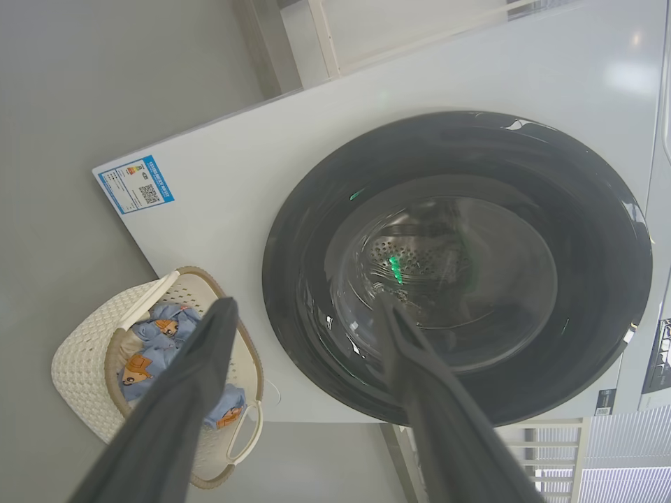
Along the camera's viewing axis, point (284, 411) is 66.8 centimetres out.
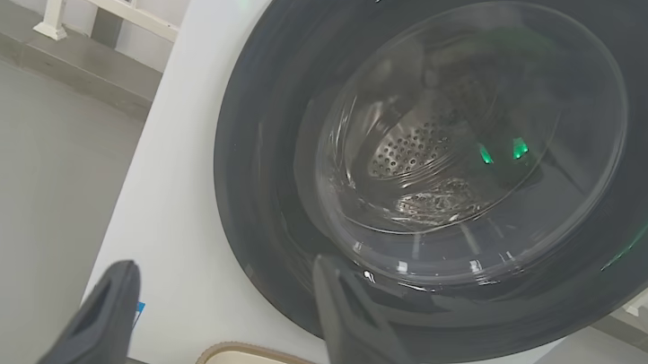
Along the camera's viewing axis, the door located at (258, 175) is 41.2 centimetres out.
